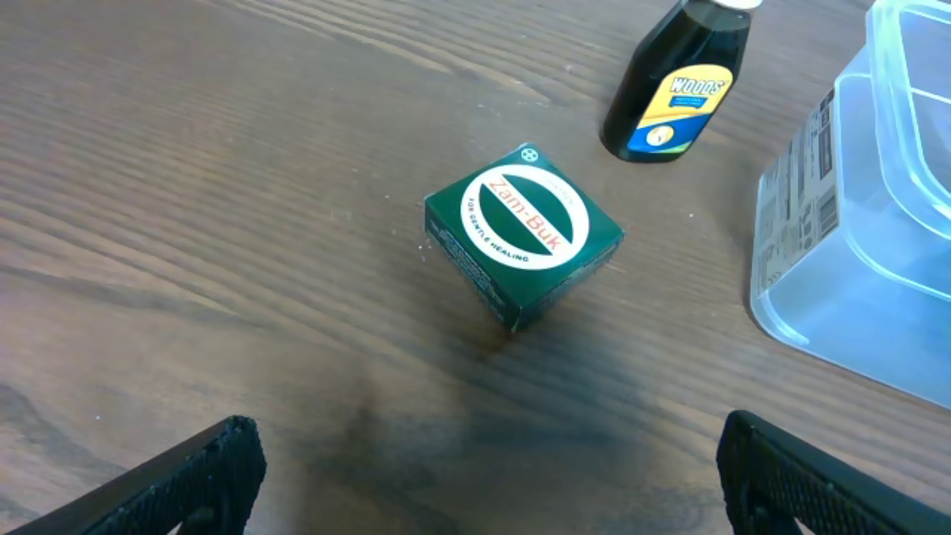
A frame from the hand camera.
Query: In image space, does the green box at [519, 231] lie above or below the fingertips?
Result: Above
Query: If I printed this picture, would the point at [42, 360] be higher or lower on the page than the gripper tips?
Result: Higher
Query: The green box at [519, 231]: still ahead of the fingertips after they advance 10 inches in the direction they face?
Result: No
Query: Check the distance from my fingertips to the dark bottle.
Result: 7.9 inches
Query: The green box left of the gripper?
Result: No
